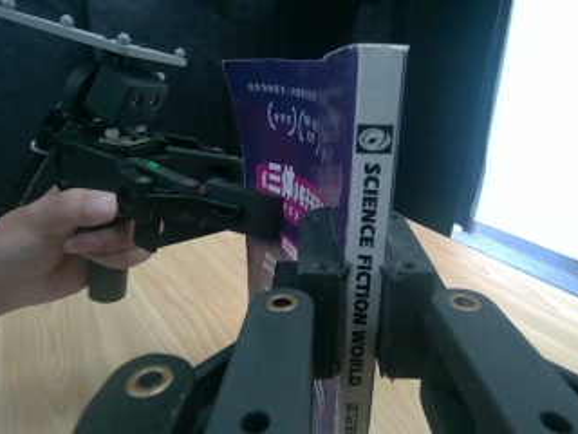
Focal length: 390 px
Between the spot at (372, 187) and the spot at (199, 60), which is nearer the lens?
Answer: the spot at (372, 187)
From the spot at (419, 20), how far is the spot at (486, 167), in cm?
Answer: approximately 76 cm
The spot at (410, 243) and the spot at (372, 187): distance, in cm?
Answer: approximately 2 cm
